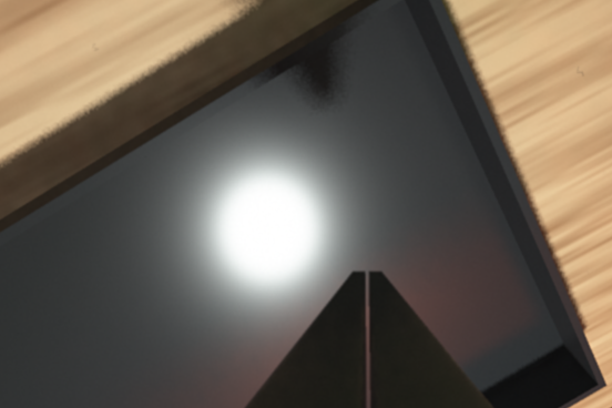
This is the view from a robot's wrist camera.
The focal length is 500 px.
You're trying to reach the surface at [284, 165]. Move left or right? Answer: Left.
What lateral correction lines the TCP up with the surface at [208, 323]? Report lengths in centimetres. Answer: 6.1 cm to the left.
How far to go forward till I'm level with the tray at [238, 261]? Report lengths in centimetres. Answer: ~6.5 cm.
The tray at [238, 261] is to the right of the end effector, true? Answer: No.
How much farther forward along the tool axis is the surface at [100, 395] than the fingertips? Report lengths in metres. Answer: ~0.060 m.
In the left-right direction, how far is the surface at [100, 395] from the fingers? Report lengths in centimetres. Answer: 10.5 cm to the left.
